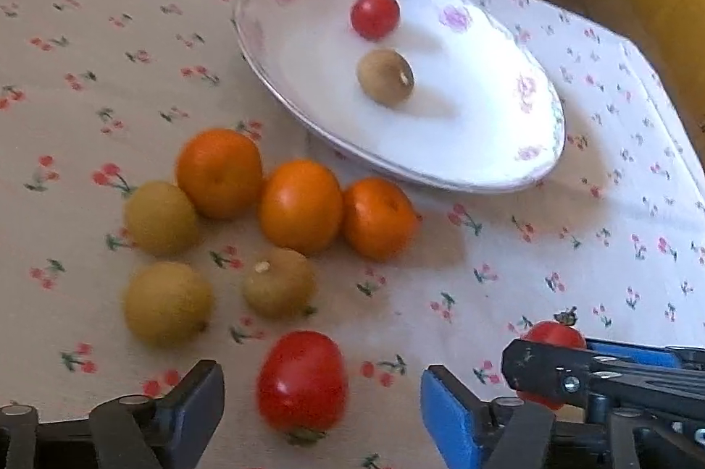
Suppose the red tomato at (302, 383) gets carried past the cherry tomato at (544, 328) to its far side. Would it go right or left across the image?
right
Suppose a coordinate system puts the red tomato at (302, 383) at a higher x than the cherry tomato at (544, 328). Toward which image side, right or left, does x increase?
left
